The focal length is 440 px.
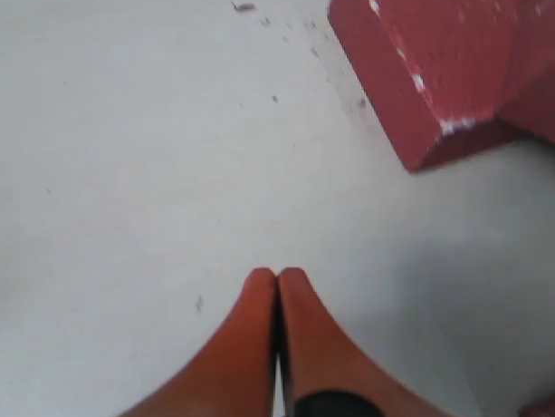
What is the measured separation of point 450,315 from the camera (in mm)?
236

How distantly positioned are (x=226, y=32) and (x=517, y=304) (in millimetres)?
232

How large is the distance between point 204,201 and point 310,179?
0.202ft

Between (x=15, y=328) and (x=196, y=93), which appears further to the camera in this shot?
(x=196, y=93)

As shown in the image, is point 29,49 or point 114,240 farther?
point 29,49

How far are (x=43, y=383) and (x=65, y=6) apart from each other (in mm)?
217

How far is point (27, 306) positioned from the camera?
213 mm

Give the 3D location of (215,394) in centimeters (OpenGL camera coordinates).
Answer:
(-0.9, -2.6, -6.6)

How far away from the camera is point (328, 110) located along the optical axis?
27.1 centimetres

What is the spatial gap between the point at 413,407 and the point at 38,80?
26.7 centimetres

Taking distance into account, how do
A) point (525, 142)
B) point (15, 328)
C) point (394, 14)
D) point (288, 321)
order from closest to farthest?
1. point (288, 321)
2. point (15, 328)
3. point (394, 14)
4. point (525, 142)

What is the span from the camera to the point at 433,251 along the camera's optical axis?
0.25 meters

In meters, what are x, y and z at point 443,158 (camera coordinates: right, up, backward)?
(0.094, 0.029, -0.255)

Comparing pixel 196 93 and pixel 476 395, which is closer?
pixel 476 395

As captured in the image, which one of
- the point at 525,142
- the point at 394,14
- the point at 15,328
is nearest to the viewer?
the point at 15,328

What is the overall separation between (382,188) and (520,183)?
84mm

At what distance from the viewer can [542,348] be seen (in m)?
0.23

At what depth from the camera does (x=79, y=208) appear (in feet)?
0.76

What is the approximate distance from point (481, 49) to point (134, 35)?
0.20m

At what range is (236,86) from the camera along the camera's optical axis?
0.882 ft

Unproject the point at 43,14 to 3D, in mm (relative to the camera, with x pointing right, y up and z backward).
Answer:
(-144, 119, -270)

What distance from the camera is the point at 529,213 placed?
0.858 ft

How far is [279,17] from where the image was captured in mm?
291
